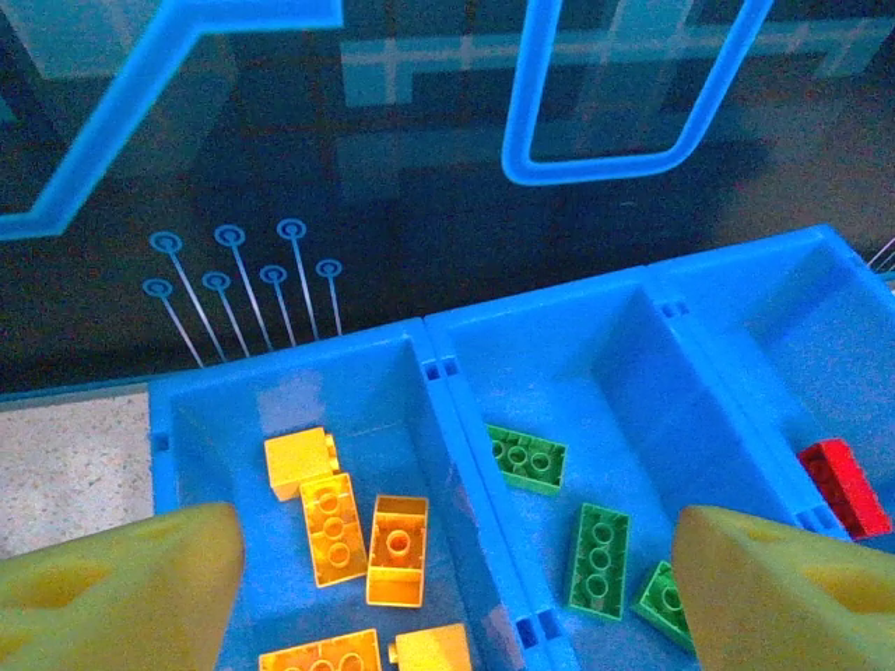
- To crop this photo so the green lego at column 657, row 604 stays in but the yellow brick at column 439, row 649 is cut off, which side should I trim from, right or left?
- left
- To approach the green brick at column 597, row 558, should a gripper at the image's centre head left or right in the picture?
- right
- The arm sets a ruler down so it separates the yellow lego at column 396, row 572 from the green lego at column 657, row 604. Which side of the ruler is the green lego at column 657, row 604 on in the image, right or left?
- right
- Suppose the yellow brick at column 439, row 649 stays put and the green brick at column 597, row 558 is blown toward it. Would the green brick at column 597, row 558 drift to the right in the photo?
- no
